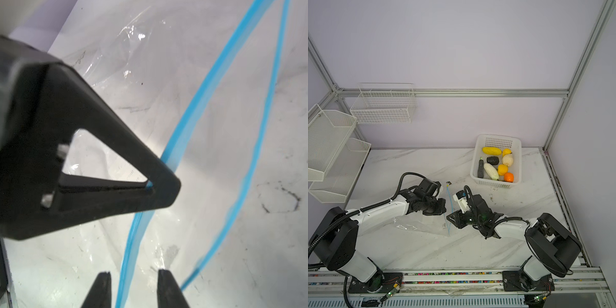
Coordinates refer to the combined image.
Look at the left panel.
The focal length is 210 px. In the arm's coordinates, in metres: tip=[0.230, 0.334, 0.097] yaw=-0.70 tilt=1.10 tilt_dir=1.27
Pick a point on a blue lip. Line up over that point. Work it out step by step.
Blue lip: pixel (120, 291)
Where the gripper would land: (198, 280)
Error right in the image ≈ -0.066 m
Error up in the image ≈ -0.007 m
Image right, in the arm's axes = (cos(yaw), sin(yaw)) = (cos(-0.70), sin(-0.70)) = (0.765, -0.644)
Image up, in the arm's axes = (-sin(yaw), cos(yaw)) = (0.644, 0.765)
Move = error right × image right + error up × image up = -0.066 × (0.765, -0.644) + (-0.007) × (0.644, 0.765) = (-0.055, 0.037) m
Target = tip + move = (0.230, 0.334) + (-0.055, 0.037) = (0.175, 0.371) m
Distance to move = √((-0.055)² + 0.037²) = 0.066 m
Lined up to begin with (within 0.02 m)? 0.066 ≥ 0.02, so no
